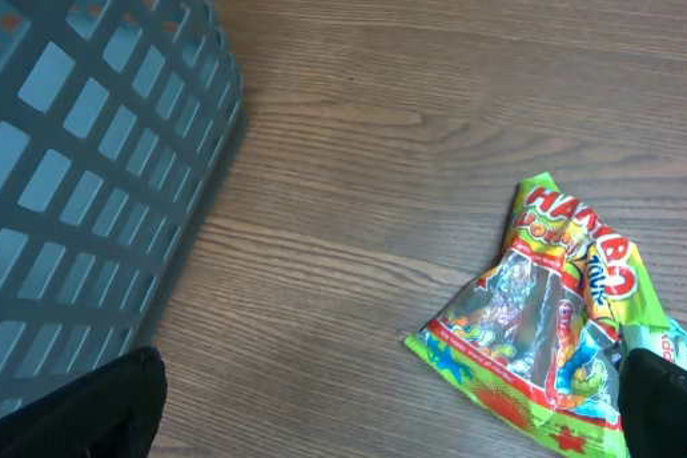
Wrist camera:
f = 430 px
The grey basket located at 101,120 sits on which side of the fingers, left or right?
For the grey basket located at 101,120, it's left.
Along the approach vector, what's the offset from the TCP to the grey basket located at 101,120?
13.3 centimetres from the fingertips.
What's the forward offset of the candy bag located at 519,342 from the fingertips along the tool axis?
Approximately 13.6 centimetres.
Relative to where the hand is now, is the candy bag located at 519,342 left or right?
Right, that's it.
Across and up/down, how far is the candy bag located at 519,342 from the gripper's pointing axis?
Shift 8.2 centimetres right and 11.4 centimetres down.
